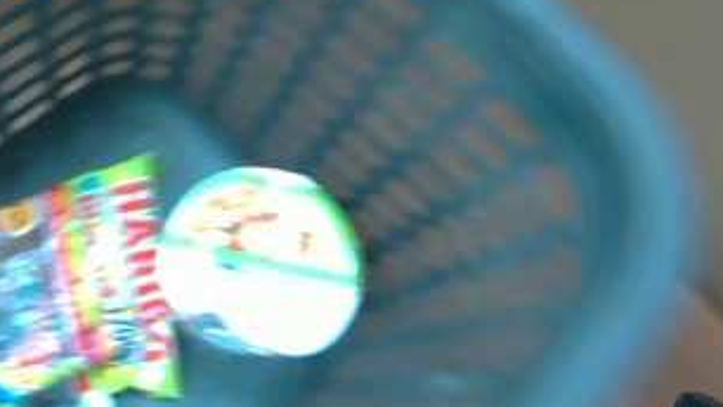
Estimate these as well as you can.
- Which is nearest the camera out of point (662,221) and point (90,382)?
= point (662,221)
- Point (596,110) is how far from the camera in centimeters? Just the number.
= 29.7
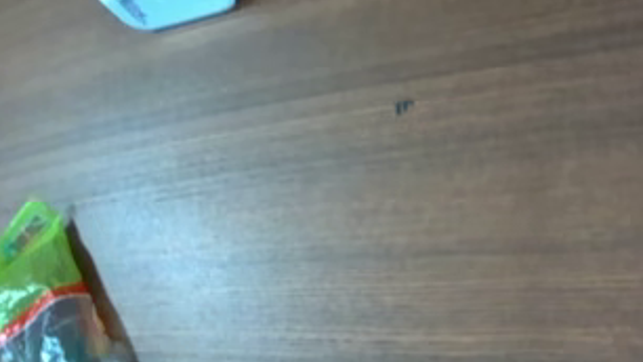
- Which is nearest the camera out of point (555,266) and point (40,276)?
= point (555,266)
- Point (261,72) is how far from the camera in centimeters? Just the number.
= 44.0
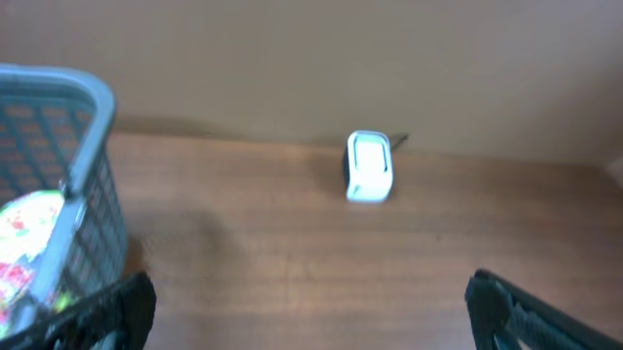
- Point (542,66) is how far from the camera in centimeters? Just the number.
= 64.8
